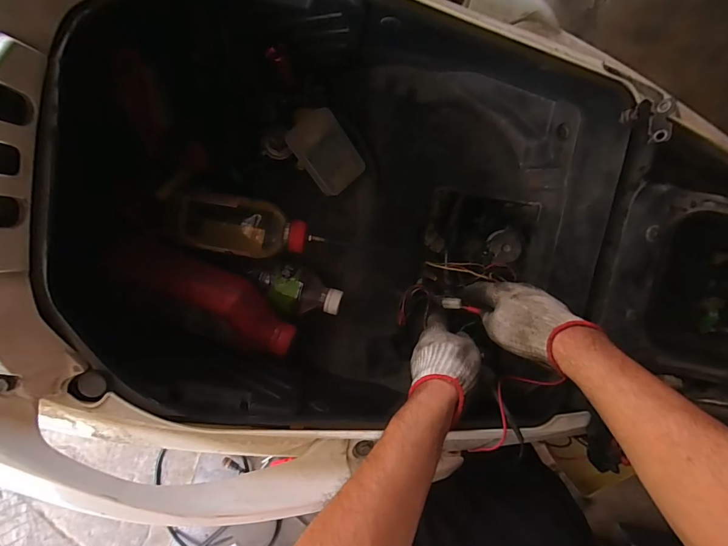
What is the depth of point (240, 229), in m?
0.442
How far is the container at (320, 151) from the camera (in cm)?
49.0
